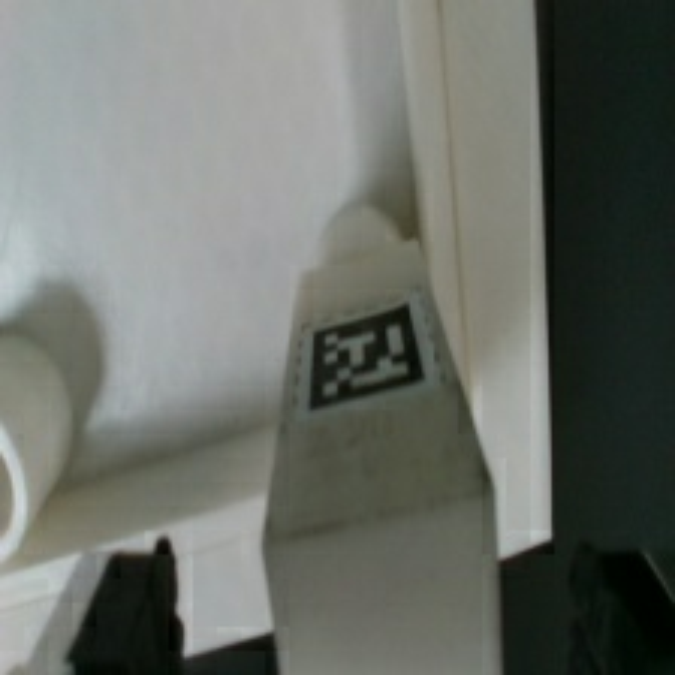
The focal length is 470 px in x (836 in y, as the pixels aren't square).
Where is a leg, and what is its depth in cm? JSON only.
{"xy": [378, 453], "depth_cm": 6.8}
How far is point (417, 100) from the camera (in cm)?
11.3
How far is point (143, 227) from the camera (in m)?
0.142
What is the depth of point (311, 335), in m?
0.098
